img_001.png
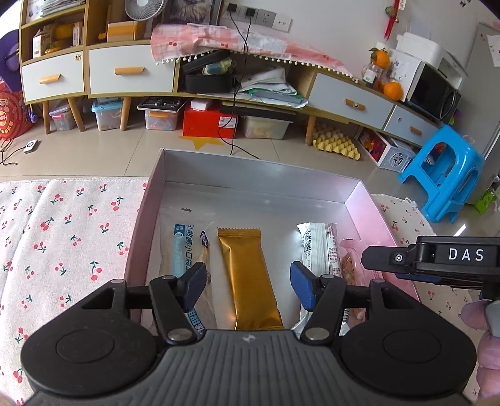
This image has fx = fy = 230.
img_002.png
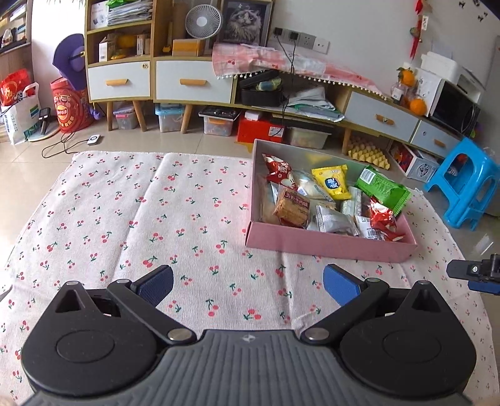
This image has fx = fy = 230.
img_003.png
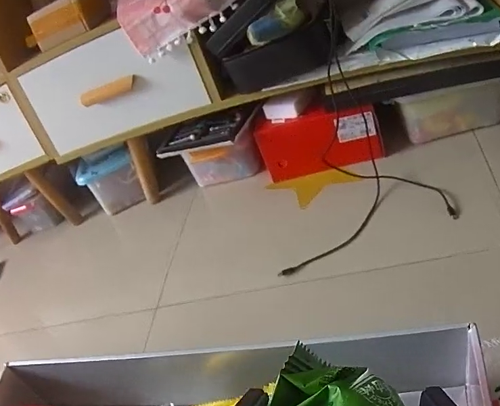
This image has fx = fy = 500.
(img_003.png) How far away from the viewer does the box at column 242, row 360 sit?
21.3 centimetres

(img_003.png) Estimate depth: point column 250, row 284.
79.3 centimetres

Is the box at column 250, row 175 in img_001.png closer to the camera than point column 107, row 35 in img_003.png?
yes

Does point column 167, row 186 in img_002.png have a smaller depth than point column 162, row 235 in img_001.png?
no

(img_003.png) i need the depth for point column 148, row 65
87.1 centimetres

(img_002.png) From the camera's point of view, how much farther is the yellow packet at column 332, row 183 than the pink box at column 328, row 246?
8.3 centimetres

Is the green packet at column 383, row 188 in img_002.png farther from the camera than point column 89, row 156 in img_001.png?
no

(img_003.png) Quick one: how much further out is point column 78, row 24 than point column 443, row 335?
66.5 centimetres

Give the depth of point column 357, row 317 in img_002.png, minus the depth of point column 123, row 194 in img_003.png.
-104.0 centimetres

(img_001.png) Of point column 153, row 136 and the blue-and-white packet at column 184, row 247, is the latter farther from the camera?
no

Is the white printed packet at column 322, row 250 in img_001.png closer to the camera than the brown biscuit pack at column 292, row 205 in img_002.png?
yes

